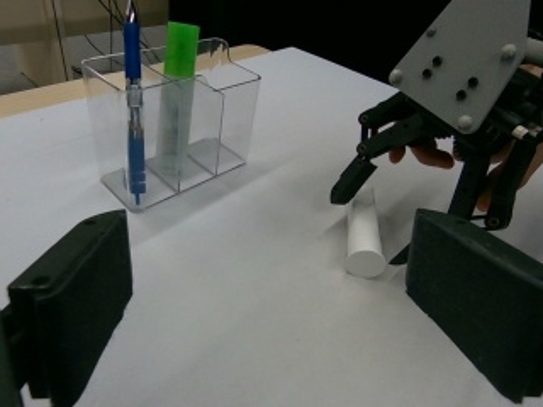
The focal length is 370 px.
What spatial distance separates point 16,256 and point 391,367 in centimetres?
24.5

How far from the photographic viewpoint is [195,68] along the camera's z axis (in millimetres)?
321

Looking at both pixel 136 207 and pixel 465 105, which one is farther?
pixel 136 207

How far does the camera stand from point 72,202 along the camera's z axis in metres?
0.275

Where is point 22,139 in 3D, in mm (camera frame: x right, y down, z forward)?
(-234, -60, 325)

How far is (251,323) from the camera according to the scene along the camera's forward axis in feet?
0.736

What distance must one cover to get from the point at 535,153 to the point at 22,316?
0.264 metres

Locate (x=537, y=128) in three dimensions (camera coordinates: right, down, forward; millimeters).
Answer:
(141, -40, 208)

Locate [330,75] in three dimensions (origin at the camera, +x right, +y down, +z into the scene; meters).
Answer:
(0.090, -0.200, 0.581)

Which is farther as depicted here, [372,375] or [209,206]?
[209,206]

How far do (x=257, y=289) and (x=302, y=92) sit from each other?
347 millimetres

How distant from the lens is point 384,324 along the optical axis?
0.242 meters

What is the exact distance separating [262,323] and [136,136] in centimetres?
14.5

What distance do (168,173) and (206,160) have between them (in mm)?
38

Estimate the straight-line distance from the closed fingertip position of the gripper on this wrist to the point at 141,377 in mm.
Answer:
132

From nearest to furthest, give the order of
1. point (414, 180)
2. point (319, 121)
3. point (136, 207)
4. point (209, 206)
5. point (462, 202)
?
point (462, 202)
point (136, 207)
point (209, 206)
point (414, 180)
point (319, 121)

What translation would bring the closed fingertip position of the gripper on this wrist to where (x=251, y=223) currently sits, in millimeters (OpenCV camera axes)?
(-17, 9, 180)

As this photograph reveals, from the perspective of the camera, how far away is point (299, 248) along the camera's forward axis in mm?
280

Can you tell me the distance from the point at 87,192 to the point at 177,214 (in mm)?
77

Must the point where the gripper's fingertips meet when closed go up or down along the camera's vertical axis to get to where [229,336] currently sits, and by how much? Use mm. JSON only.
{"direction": "down", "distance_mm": 72}

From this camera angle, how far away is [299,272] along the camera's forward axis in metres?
0.263

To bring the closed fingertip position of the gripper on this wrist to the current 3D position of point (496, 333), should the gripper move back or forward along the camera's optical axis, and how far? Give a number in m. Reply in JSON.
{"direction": "back", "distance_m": 0.038}

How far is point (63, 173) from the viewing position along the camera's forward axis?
0.299 m

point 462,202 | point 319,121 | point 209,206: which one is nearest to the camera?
point 462,202

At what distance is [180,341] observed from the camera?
206 mm

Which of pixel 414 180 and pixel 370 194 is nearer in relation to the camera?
pixel 370 194

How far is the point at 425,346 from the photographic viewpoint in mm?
235
